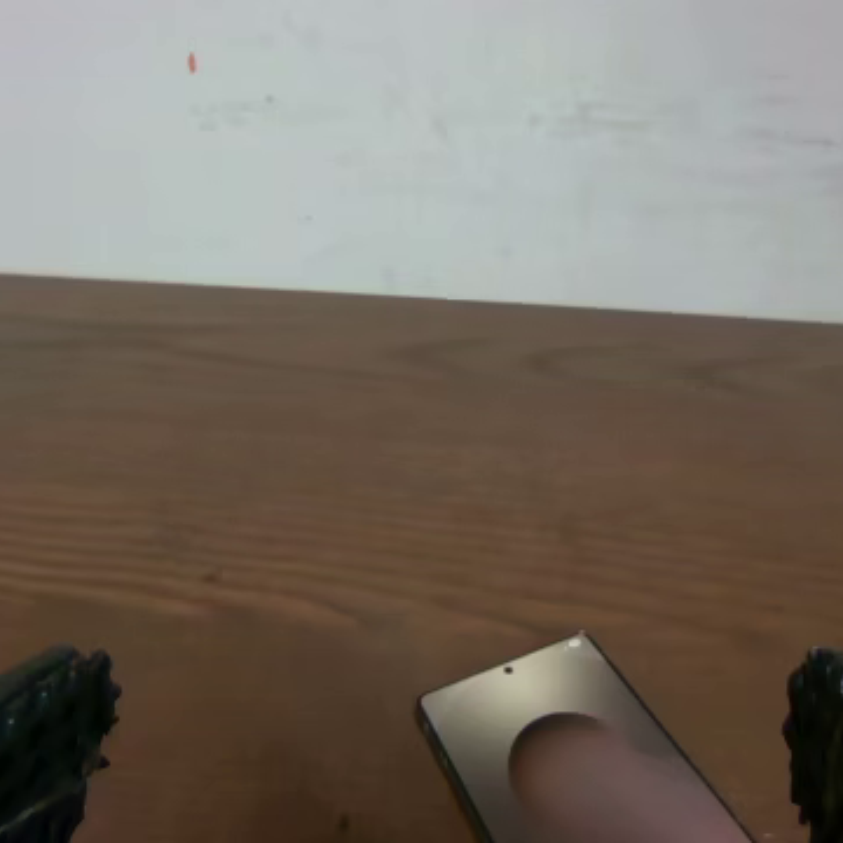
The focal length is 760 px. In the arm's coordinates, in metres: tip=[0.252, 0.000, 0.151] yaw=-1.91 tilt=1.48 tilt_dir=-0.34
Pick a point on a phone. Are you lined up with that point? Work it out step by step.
Phone: pixel (570, 771)
Where the gripper would land, going straight down: below the picture
Error right in the picture ~ 0.048 m
Error up in the picture ~ 0.094 m
Picture right, in the arm's axes = (cos(yaw), sin(yaw)) = (cos(-1.91), sin(-1.91)) = (-0.333, -0.943)
Picture up, in the arm's axes = (-sin(yaw), cos(yaw)) = (0.943, -0.333)
Move = error right * picture right + error up * picture up = 0.048 * (-0.333, -0.943) + 0.094 * (0.943, -0.333) = (0.073, -0.077) m
Target = tip + move = (0.252, 0.000) + (0.073, -0.077) = (0.325, -0.077) m
Distance to move = sqrt(0.073**2 + (-0.077)**2) = 0.106 m
Lined up (within 0.02 m)? 0.106 >= 0.02, so no
